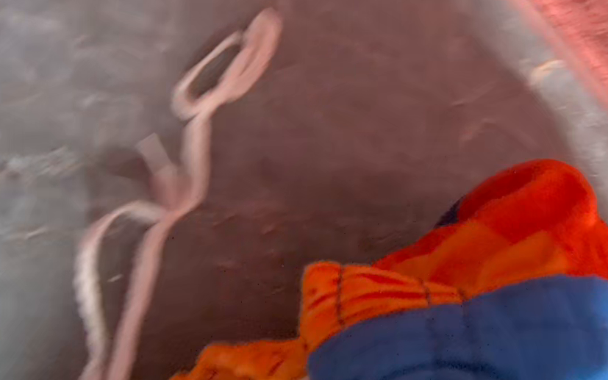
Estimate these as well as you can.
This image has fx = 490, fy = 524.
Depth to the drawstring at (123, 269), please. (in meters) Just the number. 0.212
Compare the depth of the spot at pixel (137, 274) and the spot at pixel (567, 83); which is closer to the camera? spot at pixel (137, 274)
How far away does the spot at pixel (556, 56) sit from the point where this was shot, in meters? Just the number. 0.321
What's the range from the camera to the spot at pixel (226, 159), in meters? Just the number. 0.222
